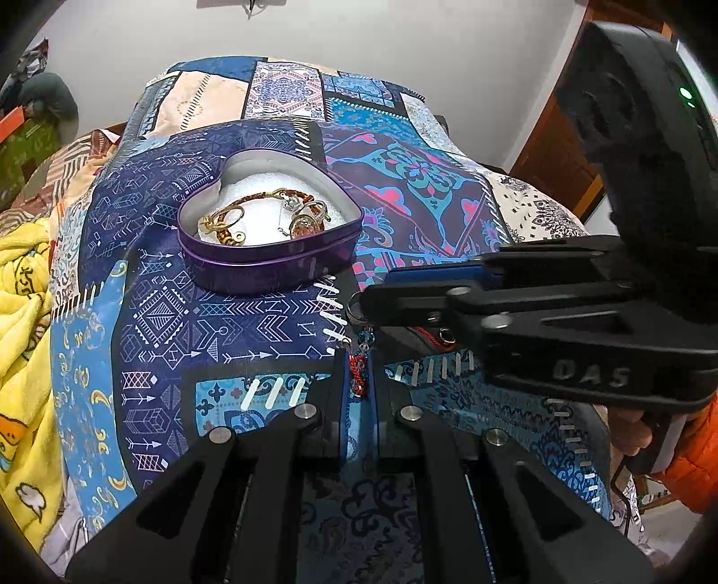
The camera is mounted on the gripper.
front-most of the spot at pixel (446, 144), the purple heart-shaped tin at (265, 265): The purple heart-shaped tin at (265, 265)
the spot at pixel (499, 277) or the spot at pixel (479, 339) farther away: The spot at pixel (499, 277)
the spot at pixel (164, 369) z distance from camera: 3.9 inches
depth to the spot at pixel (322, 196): 6.4 inches
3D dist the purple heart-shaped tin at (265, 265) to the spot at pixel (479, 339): 3.8 inches
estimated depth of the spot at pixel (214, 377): 4.0 inches
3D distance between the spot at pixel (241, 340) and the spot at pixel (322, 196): 3.9 inches
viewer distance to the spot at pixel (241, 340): 4.5 inches
